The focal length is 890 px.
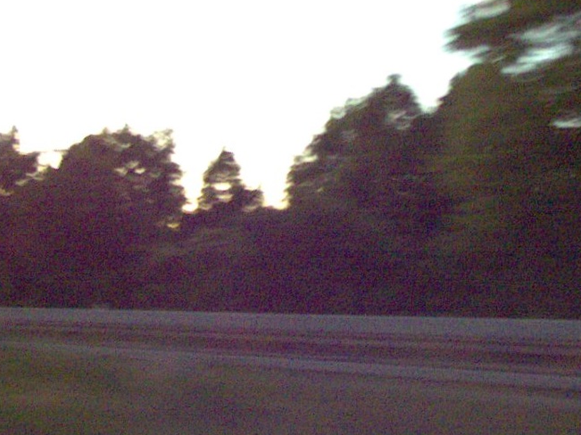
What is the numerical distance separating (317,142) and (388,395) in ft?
124

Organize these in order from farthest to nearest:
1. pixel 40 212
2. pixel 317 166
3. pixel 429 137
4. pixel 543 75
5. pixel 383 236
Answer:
pixel 317 166, pixel 429 137, pixel 40 212, pixel 383 236, pixel 543 75

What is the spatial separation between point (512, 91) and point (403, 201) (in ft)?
48.3

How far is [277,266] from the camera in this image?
27288mm

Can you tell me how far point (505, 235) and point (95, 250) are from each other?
15603 mm

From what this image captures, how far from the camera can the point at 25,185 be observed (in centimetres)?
3567

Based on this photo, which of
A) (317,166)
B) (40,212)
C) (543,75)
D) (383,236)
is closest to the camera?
(543,75)

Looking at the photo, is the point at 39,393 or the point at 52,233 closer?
the point at 39,393

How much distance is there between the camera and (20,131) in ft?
121

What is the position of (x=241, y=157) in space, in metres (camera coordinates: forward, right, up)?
(43.68, -2.46, 2.85)

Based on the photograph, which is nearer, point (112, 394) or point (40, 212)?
point (112, 394)

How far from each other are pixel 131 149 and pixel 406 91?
26.0 metres

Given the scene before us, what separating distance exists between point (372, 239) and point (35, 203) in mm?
12436

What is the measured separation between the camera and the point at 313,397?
27.8 feet

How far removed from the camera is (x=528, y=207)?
22710 mm

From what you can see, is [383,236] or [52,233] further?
[52,233]

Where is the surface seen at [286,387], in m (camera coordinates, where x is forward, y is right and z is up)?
(8.68, -0.04, -1.62)

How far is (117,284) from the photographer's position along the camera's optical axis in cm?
3183

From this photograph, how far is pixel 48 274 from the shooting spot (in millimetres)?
32117

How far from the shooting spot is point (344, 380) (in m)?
8.22

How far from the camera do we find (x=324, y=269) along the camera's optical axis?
2683 cm

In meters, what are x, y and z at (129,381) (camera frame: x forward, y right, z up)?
(10.07, -1.86, -1.84)

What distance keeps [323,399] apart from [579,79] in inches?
515
